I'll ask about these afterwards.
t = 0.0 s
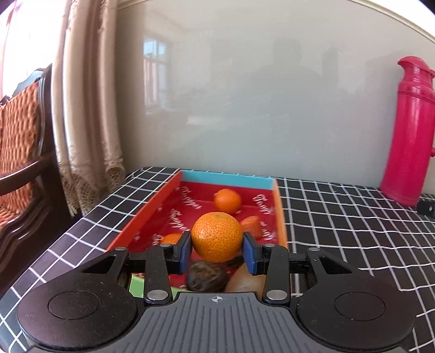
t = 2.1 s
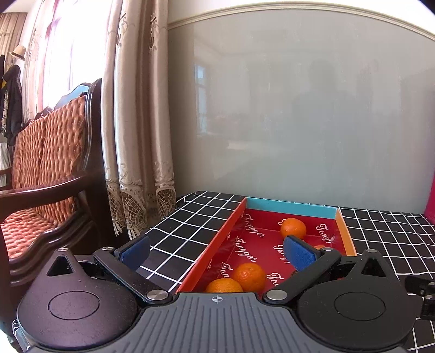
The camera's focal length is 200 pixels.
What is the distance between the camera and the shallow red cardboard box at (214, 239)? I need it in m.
~0.232 m
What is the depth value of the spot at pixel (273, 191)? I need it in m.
~0.543 m
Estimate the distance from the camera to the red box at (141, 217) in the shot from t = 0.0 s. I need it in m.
~0.236 m
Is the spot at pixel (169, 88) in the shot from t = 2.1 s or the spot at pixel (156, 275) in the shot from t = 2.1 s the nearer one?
the spot at pixel (156, 275) in the shot from t = 2.1 s
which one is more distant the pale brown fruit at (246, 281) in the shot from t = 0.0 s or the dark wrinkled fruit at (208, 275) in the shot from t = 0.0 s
the dark wrinkled fruit
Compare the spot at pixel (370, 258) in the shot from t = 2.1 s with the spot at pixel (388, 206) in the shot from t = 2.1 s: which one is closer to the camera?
the spot at pixel (370, 258) in the shot from t = 2.1 s
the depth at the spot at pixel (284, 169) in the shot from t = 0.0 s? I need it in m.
~0.524 m
